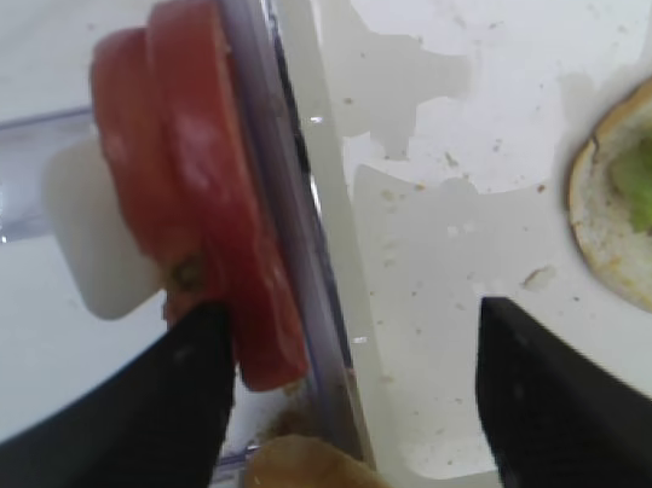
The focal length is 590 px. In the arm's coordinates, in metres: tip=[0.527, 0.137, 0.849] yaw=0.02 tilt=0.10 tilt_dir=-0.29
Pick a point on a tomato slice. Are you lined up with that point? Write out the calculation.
Tomato slice: pixel (188, 48)
Where the gripper would land: (333, 210)
Offset right in the image ≈ -0.030 m
Offset up in the image ≈ 0.057 m
Image right, in the arm's axes = (cos(yaw), sin(yaw)) = (cos(0.02), sin(0.02)) = (1.000, 0.020)
Image up, in the arm's axes = (-sin(yaw), cos(yaw)) = (-0.020, 1.000)
Move = offset right * image right + offset up * image up = -0.030 * (1.000, 0.020) + 0.057 * (-0.020, 1.000) = (-0.031, 0.056) m
Goal = tip + move = (0.527, 0.137) + (-0.031, 0.056) = (0.496, 0.193) m
Length of the move = sqrt((-0.031)^2 + 0.056^2) = 0.064 m
Lined up (within 0.02 m)? 0.064 >= 0.02, so no
